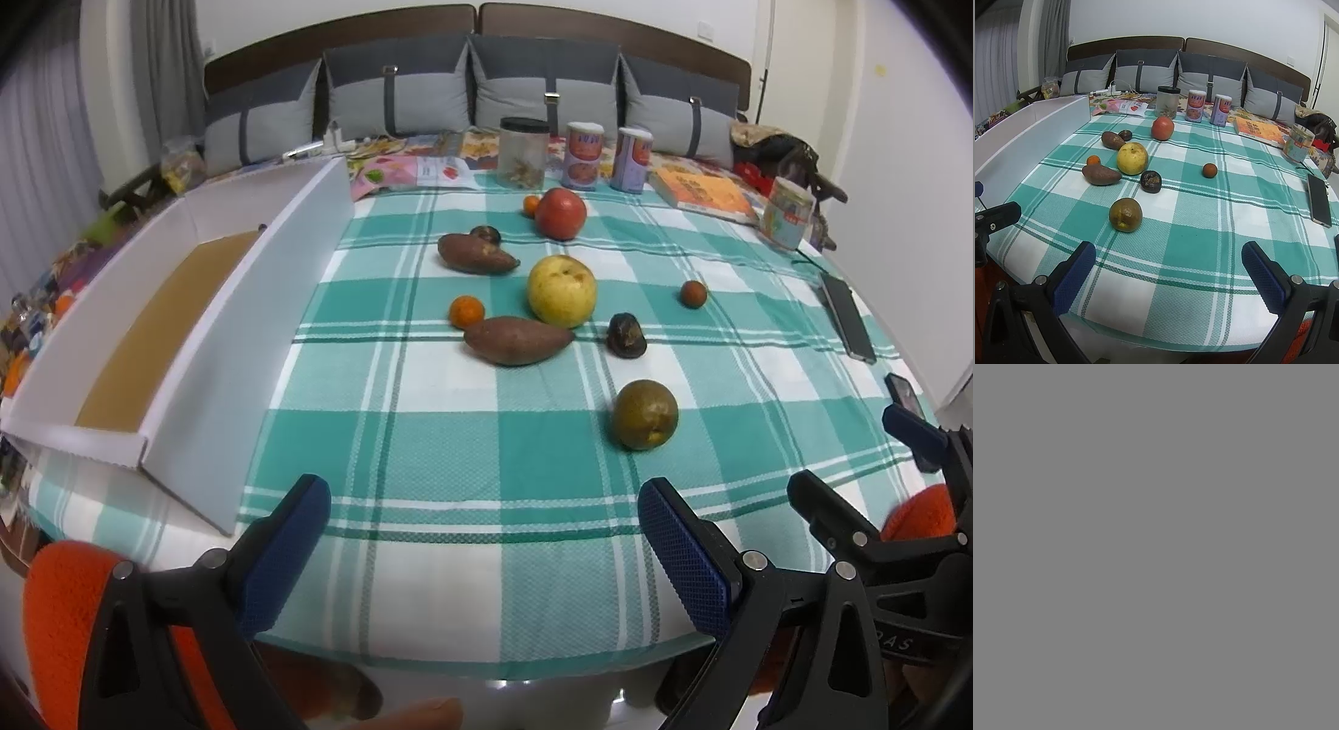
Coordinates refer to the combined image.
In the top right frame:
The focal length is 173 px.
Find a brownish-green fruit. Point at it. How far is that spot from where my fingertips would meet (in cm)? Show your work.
Where the fingertips would meet: at (1168, 239), depth ≈ 12.9 cm
Brownish-green fruit: at (1125, 215), depth ≈ 22.2 cm
Forward = object depth - fingertip depth = 22.2 - 12.9 = 9.3 cm
Right of the fingertips ≈ -5.7 cm
Down from the fingertips ≈ -0.6 cm
Distance = √(forward² + right² + down²) = √(9.3² + (-5.7)² + (-0.6)²) = 10.9 cm
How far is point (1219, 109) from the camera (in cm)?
56.1
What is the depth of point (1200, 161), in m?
0.404
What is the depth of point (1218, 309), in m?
0.171
